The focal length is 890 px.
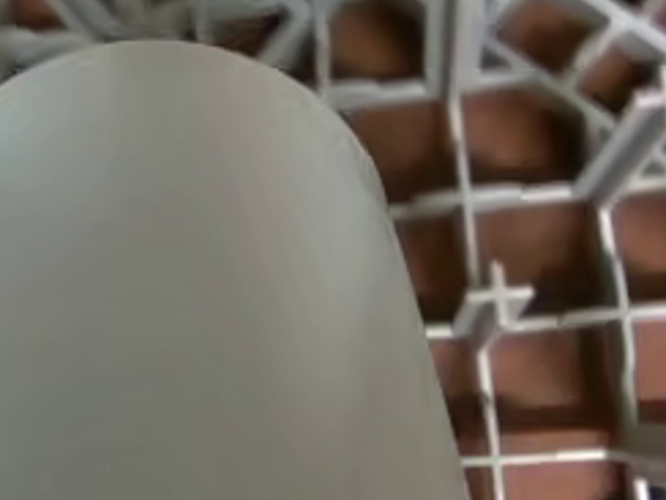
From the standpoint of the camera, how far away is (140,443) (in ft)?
0.228

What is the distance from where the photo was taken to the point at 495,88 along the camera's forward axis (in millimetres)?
282

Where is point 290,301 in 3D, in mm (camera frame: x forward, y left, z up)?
(84, 4, -5)

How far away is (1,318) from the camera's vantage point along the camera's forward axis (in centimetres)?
7.8

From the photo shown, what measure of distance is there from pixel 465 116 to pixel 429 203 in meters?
0.032

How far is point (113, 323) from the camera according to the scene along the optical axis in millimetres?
77

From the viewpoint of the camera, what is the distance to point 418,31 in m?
0.286

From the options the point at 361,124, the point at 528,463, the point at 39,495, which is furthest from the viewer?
the point at 361,124

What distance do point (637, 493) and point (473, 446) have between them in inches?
1.74

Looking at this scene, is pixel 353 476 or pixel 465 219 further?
pixel 465 219

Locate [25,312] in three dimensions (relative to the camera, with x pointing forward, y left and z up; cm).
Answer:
(7.8, 2.8, -0.6)

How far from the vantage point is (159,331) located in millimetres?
77

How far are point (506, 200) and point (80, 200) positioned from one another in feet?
0.651

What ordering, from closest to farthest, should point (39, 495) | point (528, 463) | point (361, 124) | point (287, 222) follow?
point (39, 495), point (287, 222), point (528, 463), point (361, 124)

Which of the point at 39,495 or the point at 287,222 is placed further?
the point at 287,222

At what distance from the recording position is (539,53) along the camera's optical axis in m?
0.281

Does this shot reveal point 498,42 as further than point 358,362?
Yes

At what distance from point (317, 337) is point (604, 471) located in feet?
0.678

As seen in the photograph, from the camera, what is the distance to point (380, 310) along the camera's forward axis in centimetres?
9.3

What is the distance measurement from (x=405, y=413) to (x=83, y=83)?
0.170 ft

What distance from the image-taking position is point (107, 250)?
0.082 metres

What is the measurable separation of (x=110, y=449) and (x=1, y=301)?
2.0cm

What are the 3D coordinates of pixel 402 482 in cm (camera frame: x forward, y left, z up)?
(8.0, -0.6, -2.1)
